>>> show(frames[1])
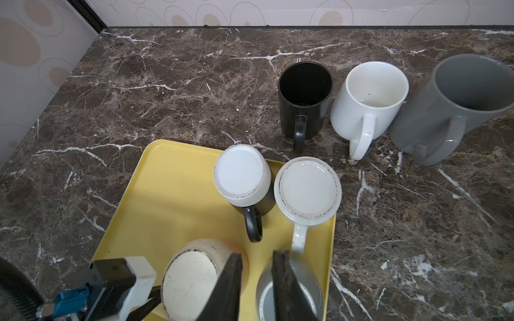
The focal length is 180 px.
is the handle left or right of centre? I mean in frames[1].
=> right
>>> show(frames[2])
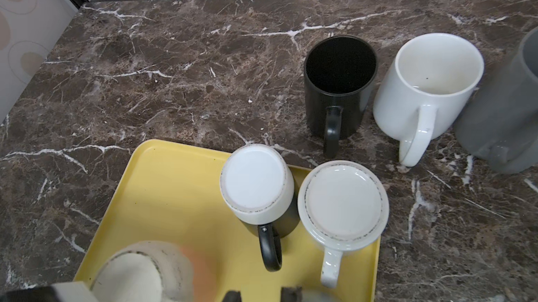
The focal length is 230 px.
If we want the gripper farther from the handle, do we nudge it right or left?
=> left
